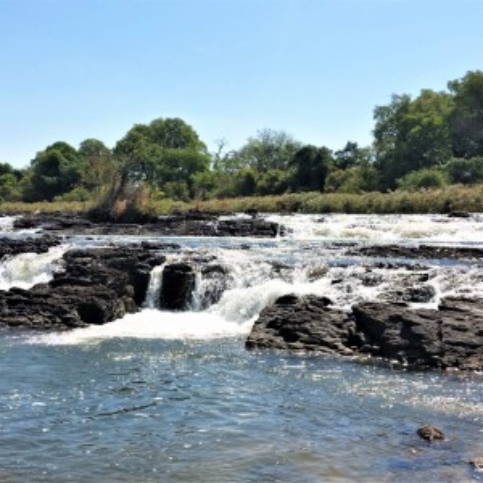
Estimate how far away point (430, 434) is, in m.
8.266
